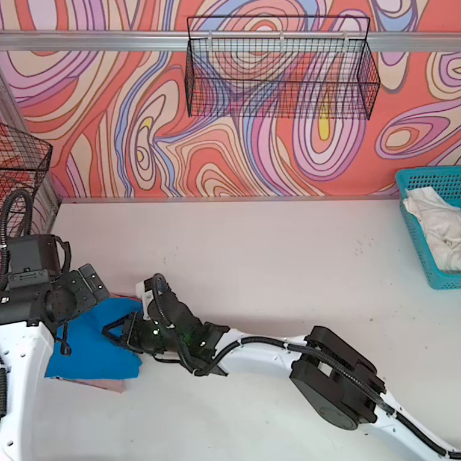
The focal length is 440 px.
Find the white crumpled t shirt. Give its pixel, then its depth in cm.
(460, 240), 109.3 cm
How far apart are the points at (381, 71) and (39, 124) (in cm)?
82.5
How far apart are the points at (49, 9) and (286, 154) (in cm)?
62.8
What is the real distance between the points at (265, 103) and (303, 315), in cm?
51.5
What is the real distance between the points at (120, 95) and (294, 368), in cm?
77.2
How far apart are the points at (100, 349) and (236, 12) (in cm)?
73.3
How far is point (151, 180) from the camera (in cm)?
123.5
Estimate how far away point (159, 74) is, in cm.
100.8
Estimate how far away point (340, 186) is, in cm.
126.3
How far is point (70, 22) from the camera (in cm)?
91.7
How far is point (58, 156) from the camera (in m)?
1.17
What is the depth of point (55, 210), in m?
1.24
